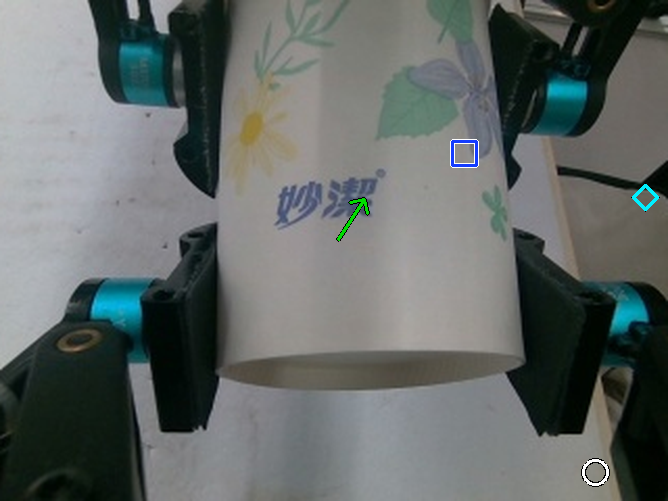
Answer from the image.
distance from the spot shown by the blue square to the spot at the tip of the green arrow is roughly 1.6 cm
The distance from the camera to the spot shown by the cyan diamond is 40.0 cm.
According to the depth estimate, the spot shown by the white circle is 18.3 cm from the camera.
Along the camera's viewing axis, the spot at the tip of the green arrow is 5.8 cm out.
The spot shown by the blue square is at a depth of 6.3 cm.
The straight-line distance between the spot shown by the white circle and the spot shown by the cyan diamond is 30.5 cm.
